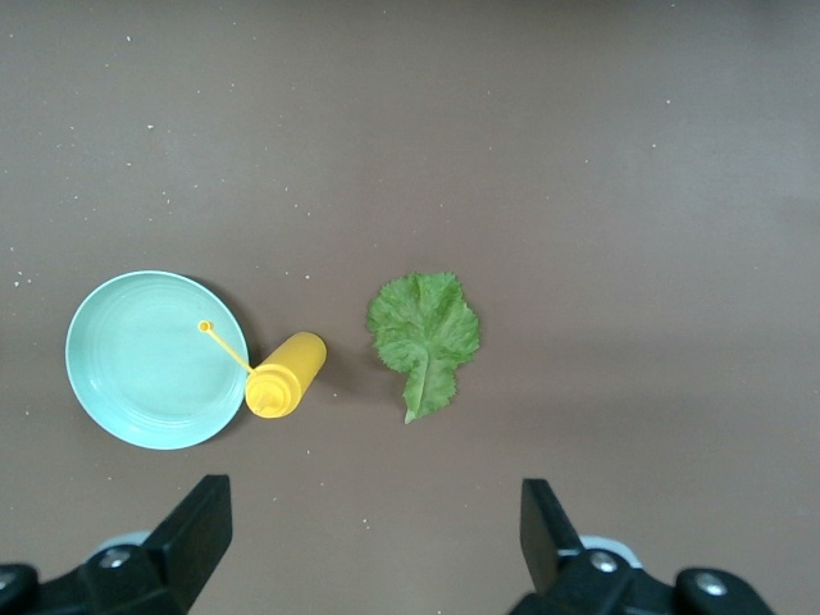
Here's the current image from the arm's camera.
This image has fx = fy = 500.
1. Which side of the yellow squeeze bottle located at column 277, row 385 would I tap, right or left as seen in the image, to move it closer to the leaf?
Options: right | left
left
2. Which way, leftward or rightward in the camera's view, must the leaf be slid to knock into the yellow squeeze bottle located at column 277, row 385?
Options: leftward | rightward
leftward
